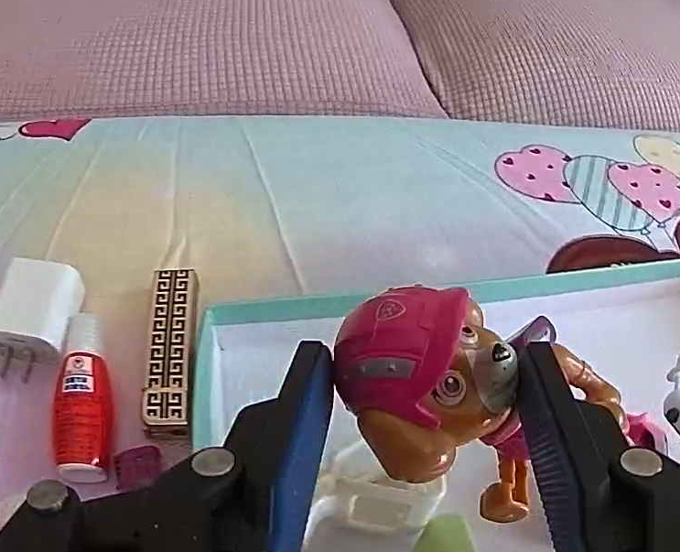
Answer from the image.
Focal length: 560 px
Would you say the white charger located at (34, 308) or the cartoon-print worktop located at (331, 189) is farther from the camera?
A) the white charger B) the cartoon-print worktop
B
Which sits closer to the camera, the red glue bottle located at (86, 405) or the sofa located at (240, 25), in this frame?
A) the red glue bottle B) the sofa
A
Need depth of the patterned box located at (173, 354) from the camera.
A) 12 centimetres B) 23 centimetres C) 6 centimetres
B
